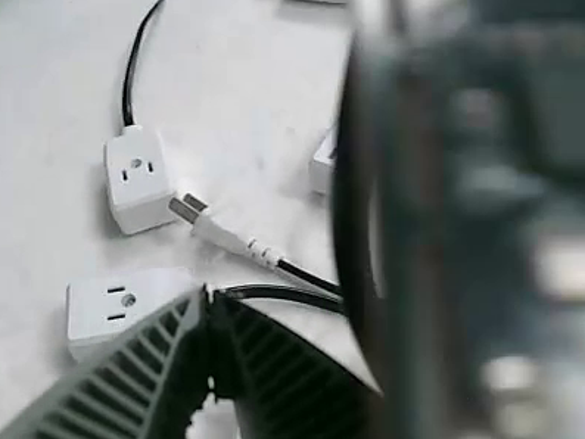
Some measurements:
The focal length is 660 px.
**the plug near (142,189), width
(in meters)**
0.027m.

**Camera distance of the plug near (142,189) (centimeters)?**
29.5cm.

